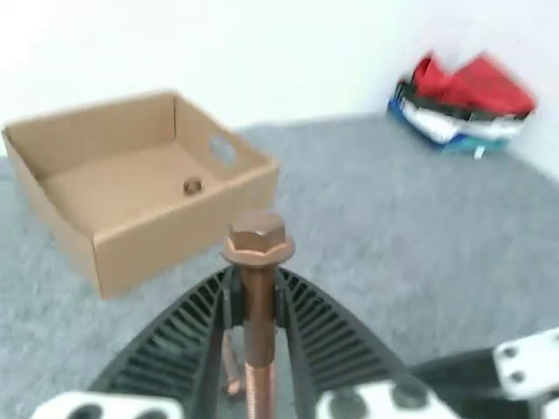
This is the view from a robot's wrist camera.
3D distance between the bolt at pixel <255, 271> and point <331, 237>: 325 millimeters.
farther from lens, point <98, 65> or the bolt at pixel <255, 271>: Point <98, 65>.
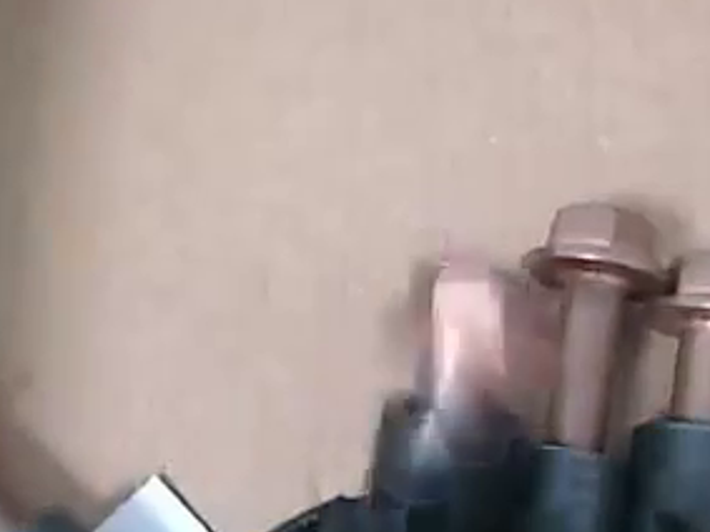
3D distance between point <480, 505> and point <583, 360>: 30 millimeters.
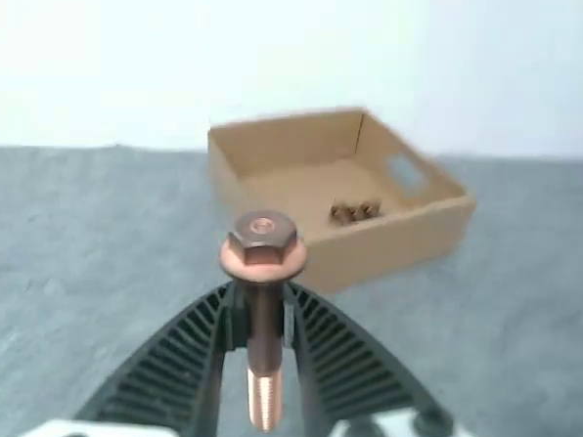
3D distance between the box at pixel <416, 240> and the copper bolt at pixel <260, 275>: 304 millimeters.
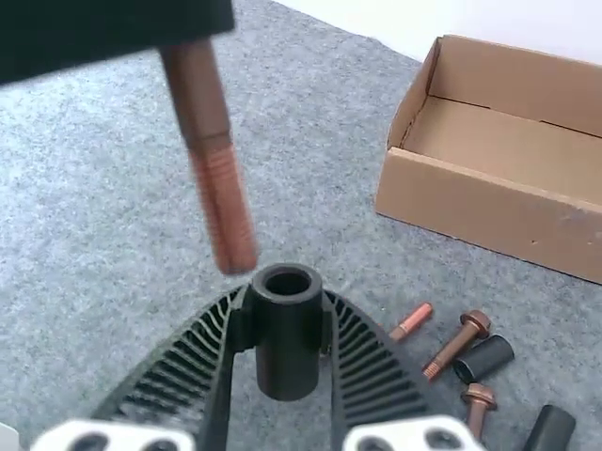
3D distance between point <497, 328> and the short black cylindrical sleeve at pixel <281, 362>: 217 millimeters.
